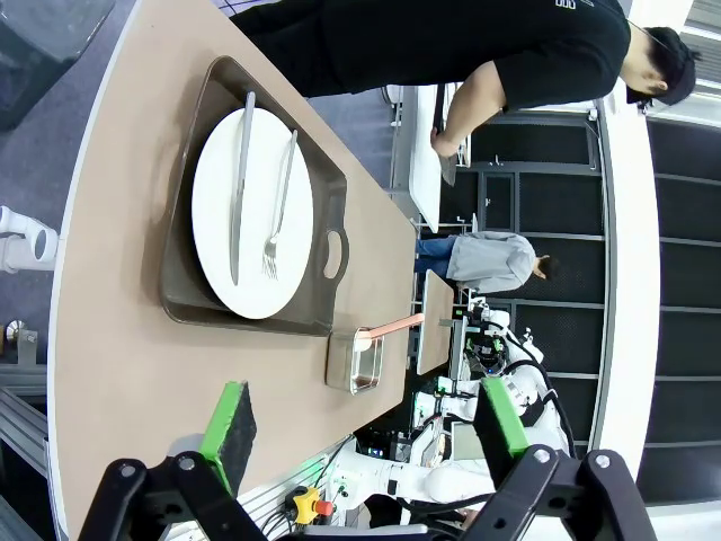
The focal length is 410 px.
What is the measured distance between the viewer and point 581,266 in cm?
395.0

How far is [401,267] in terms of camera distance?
3.992 feet

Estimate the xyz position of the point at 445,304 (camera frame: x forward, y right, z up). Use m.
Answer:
(2.923, 0.622, -0.206)

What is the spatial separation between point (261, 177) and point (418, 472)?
979 mm

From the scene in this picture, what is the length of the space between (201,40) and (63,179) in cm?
89.4

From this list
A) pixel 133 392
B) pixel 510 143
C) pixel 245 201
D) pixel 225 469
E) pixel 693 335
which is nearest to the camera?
pixel 225 469

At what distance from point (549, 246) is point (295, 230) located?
4.156 m

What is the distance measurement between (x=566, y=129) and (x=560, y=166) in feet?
1.713

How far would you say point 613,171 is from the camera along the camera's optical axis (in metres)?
3.692

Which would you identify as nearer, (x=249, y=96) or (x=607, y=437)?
(x=249, y=96)

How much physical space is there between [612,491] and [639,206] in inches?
180.22

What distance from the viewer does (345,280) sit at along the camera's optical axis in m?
0.802

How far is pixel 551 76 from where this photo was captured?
713 mm

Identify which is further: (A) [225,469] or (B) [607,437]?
(B) [607,437]

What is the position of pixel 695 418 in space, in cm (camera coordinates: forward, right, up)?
(305.0, 351.9, -149.0)

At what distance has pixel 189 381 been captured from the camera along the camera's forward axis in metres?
0.402

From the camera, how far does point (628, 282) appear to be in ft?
11.648

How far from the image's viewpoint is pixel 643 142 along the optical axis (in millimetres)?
3563

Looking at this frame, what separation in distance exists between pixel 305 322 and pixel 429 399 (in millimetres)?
1844

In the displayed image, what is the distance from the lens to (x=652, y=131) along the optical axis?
11.590 ft

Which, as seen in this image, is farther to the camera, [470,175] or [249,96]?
[470,175]

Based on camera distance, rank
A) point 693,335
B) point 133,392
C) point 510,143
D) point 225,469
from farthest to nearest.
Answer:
point 510,143
point 693,335
point 133,392
point 225,469

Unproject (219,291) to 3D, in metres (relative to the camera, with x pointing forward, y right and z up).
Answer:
(0.415, -0.148, -0.016)
